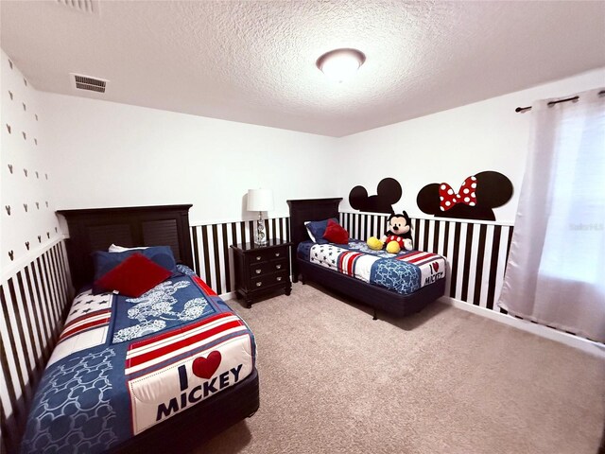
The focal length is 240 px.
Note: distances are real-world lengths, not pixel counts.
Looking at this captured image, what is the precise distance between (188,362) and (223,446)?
1.94 ft

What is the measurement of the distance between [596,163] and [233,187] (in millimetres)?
3481

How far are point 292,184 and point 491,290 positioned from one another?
9.17 feet

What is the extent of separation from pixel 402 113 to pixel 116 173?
3.23 metres

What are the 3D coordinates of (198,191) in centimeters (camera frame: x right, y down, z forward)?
(-125, -43, 292)

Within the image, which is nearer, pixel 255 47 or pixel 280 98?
pixel 255 47

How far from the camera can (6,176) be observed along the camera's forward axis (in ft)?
4.62

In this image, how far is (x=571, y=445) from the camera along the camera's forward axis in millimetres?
1340

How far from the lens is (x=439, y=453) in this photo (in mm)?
1310

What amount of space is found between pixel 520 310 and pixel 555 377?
71cm

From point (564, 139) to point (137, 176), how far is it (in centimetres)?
401

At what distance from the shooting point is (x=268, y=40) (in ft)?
4.77

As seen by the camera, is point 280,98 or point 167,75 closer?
point 167,75

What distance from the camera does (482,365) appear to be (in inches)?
76.1

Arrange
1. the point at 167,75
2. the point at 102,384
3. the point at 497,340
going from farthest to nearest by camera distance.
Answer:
1. the point at 497,340
2. the point at 167,75
3. the point at 102,384

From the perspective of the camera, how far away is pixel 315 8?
121cm

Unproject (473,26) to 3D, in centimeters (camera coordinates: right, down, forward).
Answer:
(95, -112, 135)

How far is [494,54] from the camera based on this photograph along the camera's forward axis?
1.64 meters

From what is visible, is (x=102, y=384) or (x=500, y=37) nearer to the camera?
(x=102, y=384)

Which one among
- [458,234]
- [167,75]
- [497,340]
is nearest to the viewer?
[167,75]

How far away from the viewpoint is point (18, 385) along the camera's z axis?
49.9 inches

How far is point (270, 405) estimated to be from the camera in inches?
63.8

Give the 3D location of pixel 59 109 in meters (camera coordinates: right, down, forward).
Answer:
(-2.16, -1.04, 2.15)
